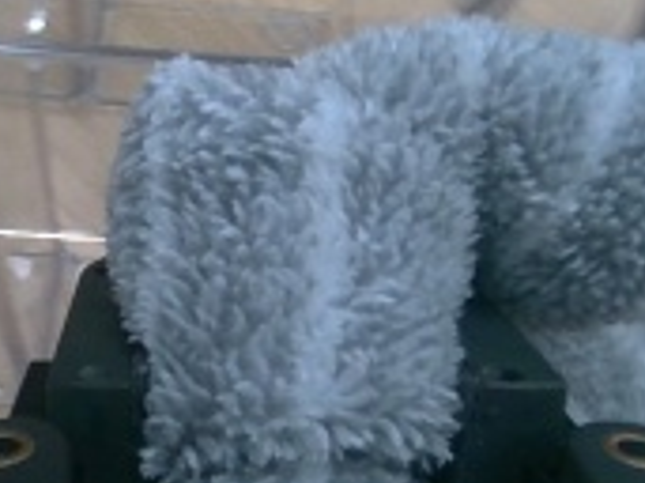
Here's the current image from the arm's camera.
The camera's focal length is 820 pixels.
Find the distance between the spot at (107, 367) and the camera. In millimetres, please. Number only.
75
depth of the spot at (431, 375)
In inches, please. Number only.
3.1
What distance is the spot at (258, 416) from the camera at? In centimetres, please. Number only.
7.6
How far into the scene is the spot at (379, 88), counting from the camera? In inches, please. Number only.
3.4
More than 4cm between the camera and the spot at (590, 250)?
Yes.
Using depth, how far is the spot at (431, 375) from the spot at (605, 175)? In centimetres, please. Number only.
2.7
